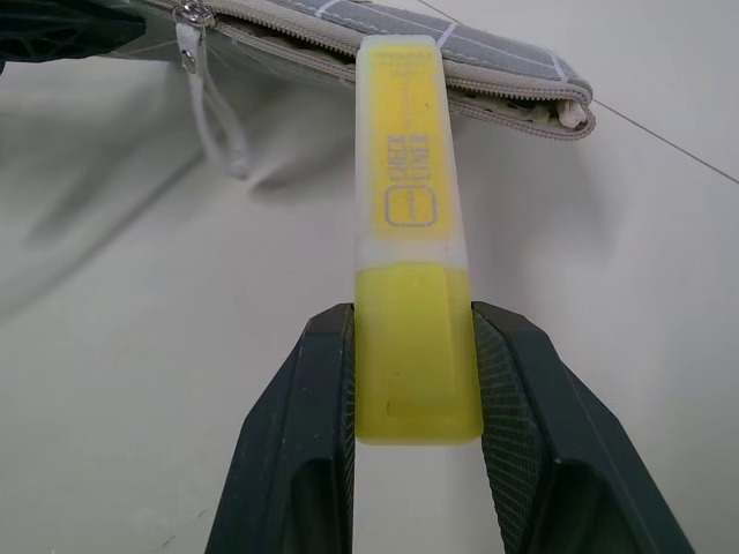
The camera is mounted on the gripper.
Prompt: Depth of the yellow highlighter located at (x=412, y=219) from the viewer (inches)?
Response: It's about 4.1 in away.

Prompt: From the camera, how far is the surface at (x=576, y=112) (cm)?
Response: I'd say 15.7 cm.

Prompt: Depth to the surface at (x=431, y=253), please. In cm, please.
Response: 10.0 cm or so.

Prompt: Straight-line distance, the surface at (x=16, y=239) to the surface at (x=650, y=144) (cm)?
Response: The distance is about 30.2 cm.

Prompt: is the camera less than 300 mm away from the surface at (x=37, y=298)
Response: Yes.

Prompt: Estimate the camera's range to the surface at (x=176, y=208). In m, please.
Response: The depth is 0.209 m.

